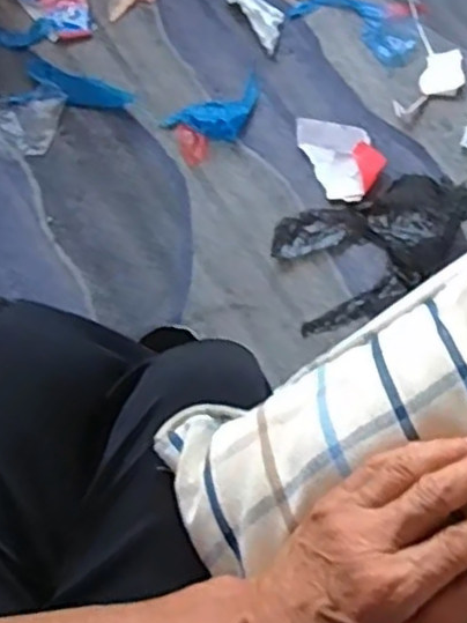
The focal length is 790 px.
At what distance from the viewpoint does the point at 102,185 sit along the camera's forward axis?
1074 millimetres

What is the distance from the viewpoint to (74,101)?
1.088 metres

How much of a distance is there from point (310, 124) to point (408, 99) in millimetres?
141

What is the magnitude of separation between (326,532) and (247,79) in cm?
82.2

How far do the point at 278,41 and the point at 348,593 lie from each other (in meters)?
0.888

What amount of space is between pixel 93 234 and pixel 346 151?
358 millimetres

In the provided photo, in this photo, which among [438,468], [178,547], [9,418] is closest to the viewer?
[438,468]

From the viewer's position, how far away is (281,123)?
107.2 cm

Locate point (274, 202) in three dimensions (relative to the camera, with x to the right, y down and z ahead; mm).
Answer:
(56, -147, 1052)

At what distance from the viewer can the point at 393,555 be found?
365 mm

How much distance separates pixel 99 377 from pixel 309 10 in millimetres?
727

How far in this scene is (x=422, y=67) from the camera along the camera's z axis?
3.501ft

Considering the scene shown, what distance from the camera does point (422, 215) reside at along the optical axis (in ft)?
3.364

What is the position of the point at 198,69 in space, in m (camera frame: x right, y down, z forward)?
(-0.049, -0.339, 1.092)

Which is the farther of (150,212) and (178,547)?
(150,212)

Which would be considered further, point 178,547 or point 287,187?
point 287,187

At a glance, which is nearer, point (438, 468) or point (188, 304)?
point (438, 468)

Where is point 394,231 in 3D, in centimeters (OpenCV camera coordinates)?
(21.4, -10.6, 103.2)

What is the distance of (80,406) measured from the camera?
58.2 cm

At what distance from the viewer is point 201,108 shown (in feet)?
3.551

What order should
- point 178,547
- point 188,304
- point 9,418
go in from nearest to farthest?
point 178,547
point 9,418
point 188,304

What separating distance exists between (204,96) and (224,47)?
0.077m

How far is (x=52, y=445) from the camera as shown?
1.878 ft
